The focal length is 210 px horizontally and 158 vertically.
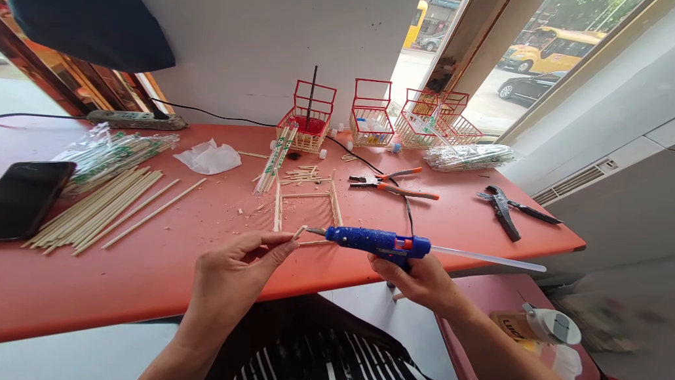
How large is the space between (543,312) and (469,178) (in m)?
0.437

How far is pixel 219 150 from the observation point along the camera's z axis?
0.465 m

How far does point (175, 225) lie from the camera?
344 mm

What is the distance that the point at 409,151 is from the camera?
1.962ft

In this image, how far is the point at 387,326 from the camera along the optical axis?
2.773 feet

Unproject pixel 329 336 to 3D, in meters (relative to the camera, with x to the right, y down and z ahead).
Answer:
(-0.013, 0.325, 0.341)

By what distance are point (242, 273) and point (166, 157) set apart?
16.47 inches

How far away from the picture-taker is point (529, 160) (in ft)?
1.961

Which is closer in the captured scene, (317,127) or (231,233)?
(231,233)

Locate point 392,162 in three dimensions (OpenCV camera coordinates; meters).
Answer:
(0.149, -0.098, 0.560)

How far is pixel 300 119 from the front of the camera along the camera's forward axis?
1.747ft

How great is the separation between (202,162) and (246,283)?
0.360 m

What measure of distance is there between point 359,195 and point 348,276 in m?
0.204

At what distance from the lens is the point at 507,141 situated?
3.451ft

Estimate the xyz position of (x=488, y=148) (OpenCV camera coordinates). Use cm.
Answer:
(40.3, -14.7, 54.1)

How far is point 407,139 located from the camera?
57.8 cm

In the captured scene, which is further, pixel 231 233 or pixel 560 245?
pixel 560 245

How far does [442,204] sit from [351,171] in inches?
8.94

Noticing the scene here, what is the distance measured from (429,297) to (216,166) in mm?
462

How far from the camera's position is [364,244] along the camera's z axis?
0.202 meters
